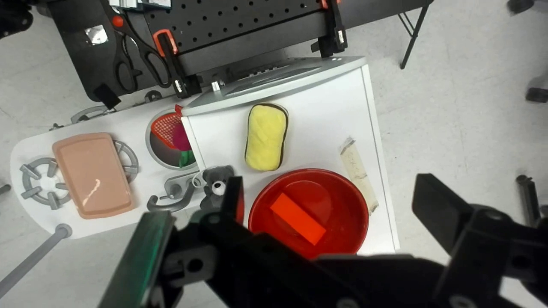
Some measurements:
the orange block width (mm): 30
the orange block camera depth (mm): 445
